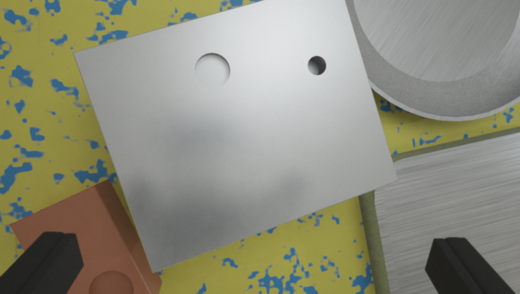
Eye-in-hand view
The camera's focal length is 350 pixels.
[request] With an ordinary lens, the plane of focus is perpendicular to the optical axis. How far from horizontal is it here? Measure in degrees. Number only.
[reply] 9
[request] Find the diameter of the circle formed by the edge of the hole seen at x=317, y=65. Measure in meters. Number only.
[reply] 0.008
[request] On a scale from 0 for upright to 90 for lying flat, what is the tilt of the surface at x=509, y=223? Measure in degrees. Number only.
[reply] 90
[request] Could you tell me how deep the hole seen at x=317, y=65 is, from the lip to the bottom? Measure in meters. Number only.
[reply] 0.010
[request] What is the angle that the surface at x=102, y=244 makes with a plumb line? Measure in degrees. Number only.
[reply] 90
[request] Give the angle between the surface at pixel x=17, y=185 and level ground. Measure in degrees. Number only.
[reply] 0
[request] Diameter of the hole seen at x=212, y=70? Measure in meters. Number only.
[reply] 0.014
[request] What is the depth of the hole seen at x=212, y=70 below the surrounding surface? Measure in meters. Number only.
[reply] 0.003
